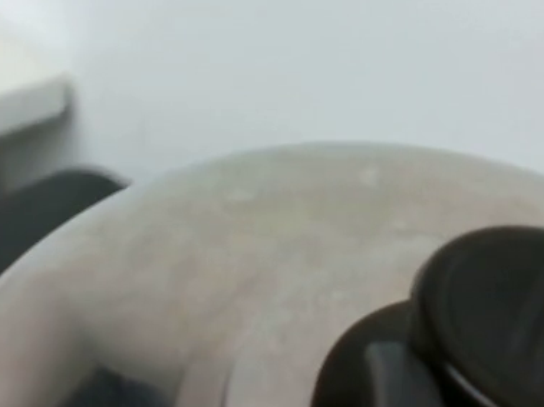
<question>From this vantage point, how far off is the spot at pixel (73, 37)?
1: 68.3 cm 2: 38.5 cm</question>
<answer>1</answer>
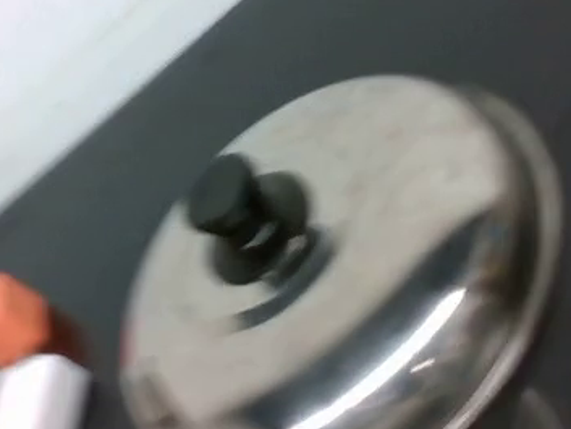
<question>From this vantage point, how far off is the spot at pixel (80, 356)?
1: 103.6 cm 2: 53.6 cm</question>
<answer>2</answer>
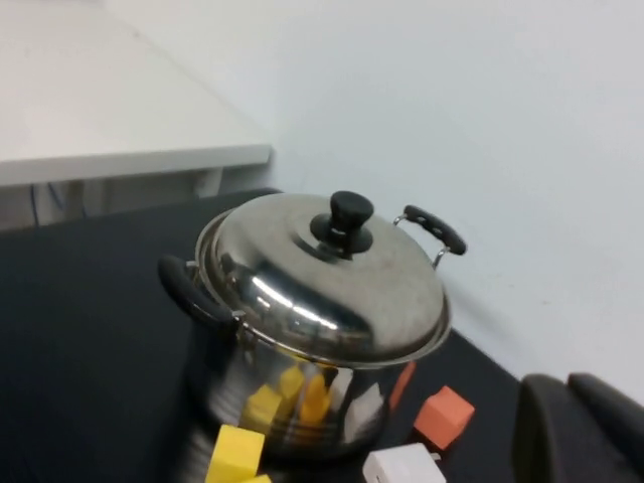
<question>From this vantage point, how far off is the spot at pixel (216, 192)?
1: 218.7 cm 2: 451.0 cm 3: 106.1 cm 4: 929.9 cm</question>
<answer>3</answer>
